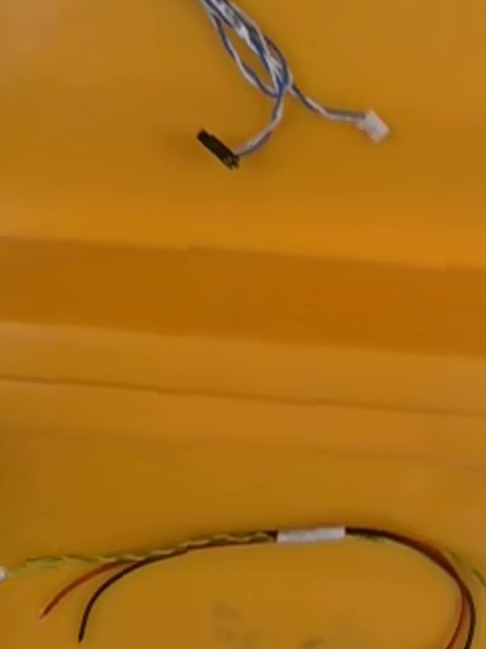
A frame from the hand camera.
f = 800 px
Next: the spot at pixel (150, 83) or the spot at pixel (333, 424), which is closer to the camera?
The spot at pixel (333, 424) sits closer.
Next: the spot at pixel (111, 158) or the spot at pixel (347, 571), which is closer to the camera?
The spot at pixel (111, 158) sits closer.
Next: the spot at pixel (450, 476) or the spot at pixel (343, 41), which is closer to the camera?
The spot at pixel (343, 41) sits closer.
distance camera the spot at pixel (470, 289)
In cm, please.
The camera is 24.1 cm from the spot at pixel (470, 289).
